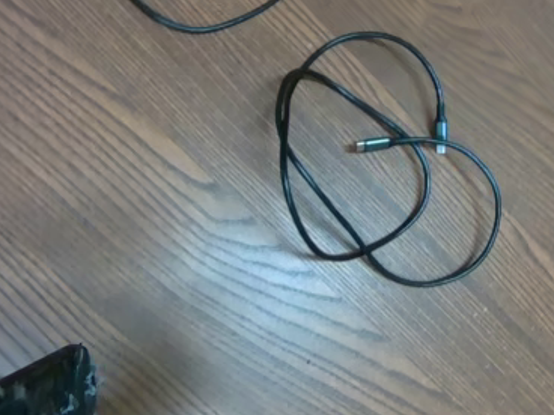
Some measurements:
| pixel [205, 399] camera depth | 14.1 inches |
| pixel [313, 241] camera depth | 15.2 inches |
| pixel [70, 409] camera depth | 3.6 inches |
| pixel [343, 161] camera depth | 15.8 inches |
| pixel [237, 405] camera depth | 14.2 inches |
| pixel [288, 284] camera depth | 14.9 inches |
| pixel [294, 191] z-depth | 15.3 inches |
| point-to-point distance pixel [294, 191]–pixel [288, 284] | 2.9 inches |
